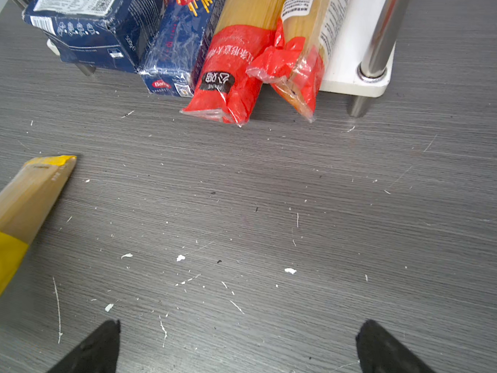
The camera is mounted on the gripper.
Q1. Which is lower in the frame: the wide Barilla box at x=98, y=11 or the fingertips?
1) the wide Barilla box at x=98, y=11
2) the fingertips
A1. 2)

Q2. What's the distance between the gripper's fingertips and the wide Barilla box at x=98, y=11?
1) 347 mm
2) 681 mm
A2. 1)

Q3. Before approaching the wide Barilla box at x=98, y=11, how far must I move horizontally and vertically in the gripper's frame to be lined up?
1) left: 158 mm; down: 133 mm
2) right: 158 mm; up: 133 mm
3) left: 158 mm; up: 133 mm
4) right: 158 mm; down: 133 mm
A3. 3)

